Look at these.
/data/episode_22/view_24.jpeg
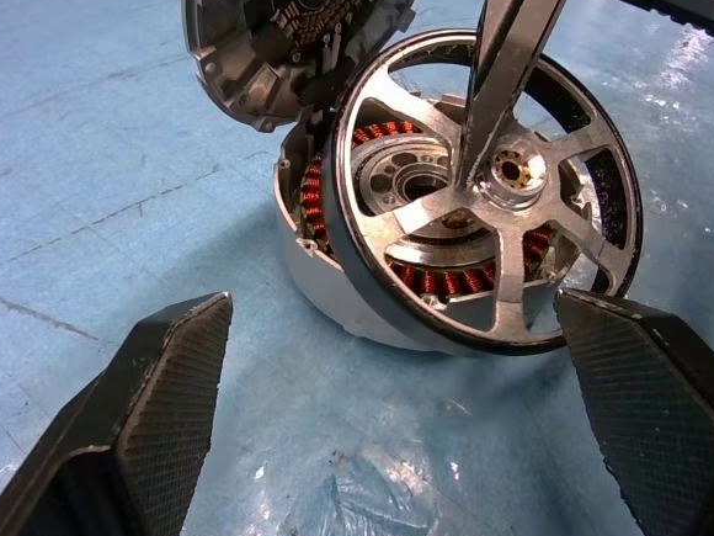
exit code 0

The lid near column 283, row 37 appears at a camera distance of 0.12 metres.
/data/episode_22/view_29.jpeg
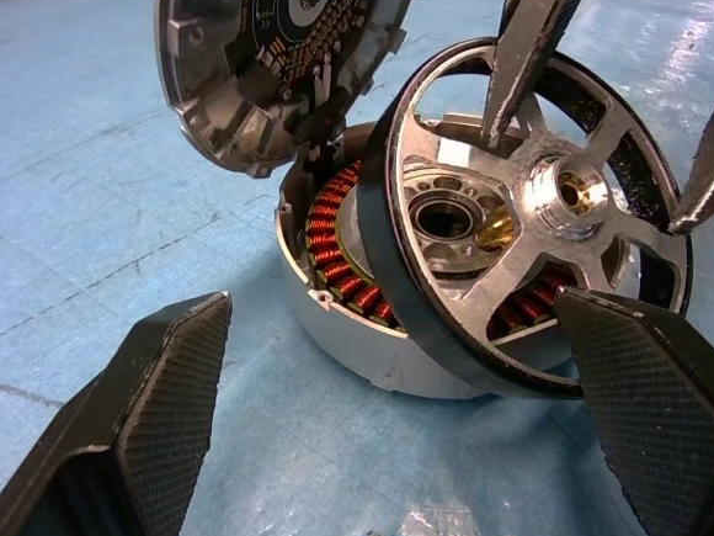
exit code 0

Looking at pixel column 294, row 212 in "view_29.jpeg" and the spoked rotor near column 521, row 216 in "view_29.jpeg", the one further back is pixel column 294, row 212 in "view_29.jpeg".
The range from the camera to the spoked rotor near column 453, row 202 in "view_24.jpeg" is 0.11 metres.
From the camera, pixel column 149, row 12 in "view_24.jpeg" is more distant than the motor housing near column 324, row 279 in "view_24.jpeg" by 0.14 metres.
